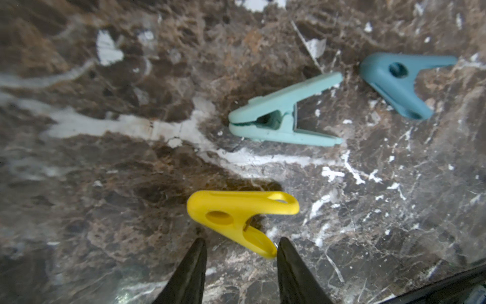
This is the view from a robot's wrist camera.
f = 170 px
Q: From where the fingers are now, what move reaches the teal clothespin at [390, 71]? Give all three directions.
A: I'd say 8.3 cm right, 8.3 cm up and 4.1 cm forward.
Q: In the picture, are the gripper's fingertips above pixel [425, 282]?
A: Yes.
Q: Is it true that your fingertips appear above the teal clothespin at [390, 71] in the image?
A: No.
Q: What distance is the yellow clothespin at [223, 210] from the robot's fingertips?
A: Close to 3.1 cm.
